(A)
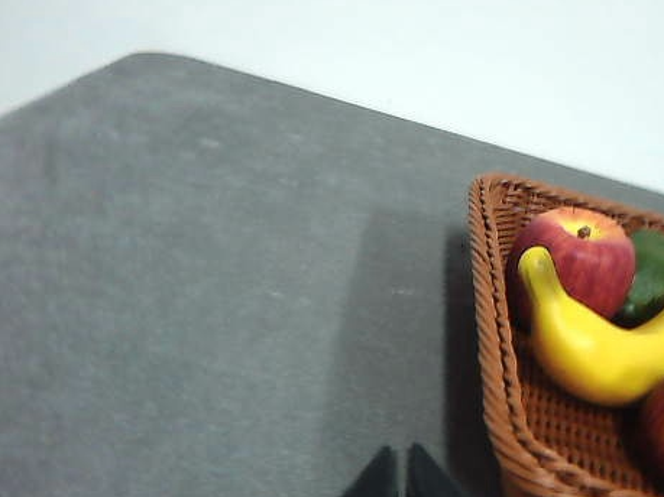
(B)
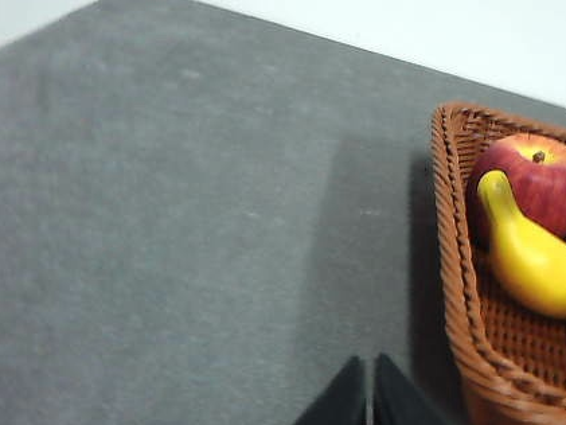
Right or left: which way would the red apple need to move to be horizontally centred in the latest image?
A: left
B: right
A: left
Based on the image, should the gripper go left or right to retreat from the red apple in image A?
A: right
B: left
B: left
